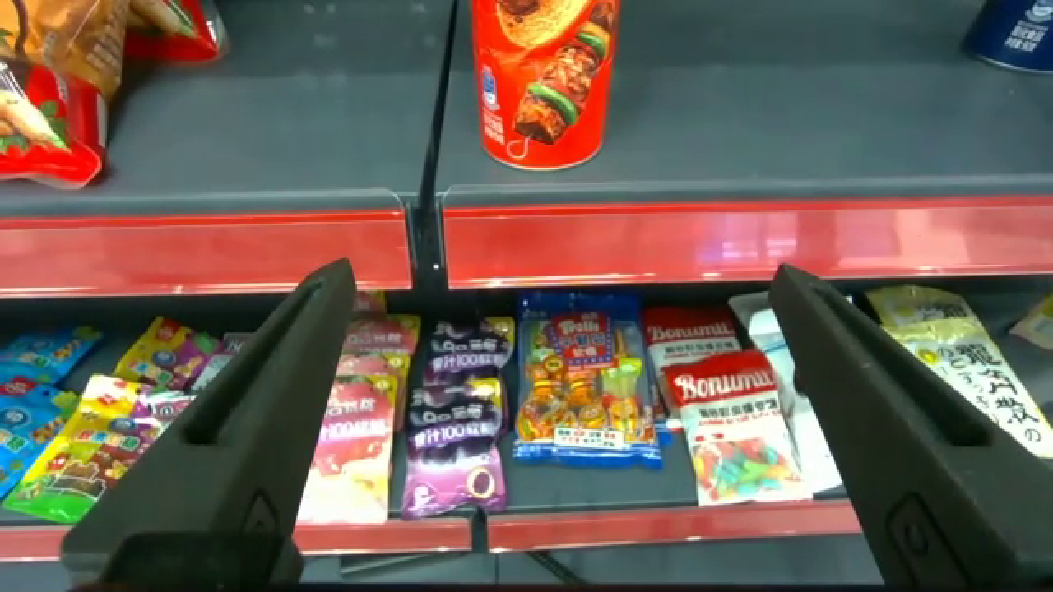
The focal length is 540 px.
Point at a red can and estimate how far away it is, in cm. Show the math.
Position in the image: (540, 74)
Edges: (479, 85), (607, 85)
Size in pixels = 607 - 479 = 128 px
Real size ≈ 5.3 cm
Distance = focal length × real size / size in pixels = 540 × 5.3 / 128 = 22.4 cm
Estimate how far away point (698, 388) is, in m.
0.568
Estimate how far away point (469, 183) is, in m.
0.235
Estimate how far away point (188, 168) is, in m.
0.243
